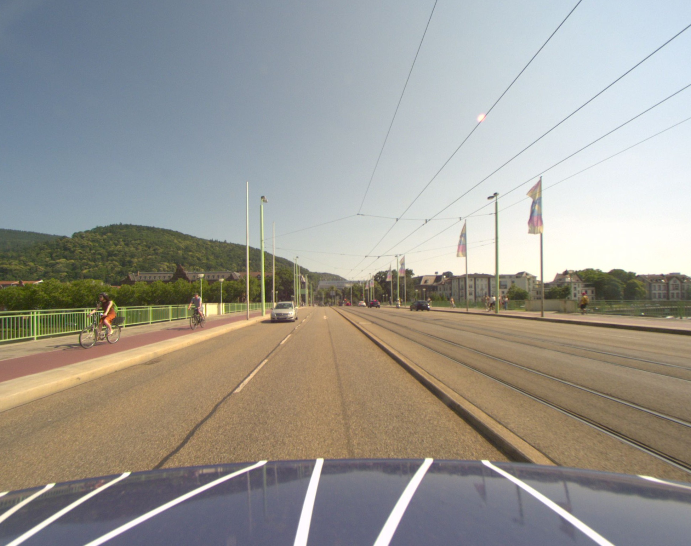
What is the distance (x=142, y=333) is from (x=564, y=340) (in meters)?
16.9

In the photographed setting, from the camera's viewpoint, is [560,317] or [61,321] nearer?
[61,321]

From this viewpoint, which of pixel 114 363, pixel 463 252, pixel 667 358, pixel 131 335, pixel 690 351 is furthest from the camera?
pixel 463 252

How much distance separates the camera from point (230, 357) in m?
9.15

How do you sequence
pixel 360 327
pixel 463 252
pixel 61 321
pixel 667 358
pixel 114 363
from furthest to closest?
pixel 463 252
pixel 360 327
pixel 61 321
pixel 667 358
pixel 114 363

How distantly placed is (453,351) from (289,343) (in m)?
5.80

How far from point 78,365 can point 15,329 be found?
4.90m

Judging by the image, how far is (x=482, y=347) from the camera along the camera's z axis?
33.2 ft

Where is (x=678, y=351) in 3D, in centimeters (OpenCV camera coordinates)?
(986, 238, 1032)

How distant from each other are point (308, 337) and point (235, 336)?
12.6 ft

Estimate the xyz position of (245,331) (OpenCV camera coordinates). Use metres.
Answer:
(-5.52, 3.20, 17.03)

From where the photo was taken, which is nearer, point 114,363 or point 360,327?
point 114,363

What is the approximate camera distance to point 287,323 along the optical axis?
71.9 ft

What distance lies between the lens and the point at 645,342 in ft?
40.9

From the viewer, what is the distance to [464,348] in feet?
32.0

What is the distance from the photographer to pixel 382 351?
961 centimetres

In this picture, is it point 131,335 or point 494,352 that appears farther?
point 131,335

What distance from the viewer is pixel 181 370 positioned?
7592 millimetres

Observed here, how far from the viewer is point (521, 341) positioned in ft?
37.6

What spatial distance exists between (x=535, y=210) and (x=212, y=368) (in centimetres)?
2424

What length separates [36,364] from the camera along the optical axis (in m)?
7.05

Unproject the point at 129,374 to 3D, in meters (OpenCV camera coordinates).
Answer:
(-5.19, 2.40, 7.14)

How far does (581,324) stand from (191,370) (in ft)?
69.2
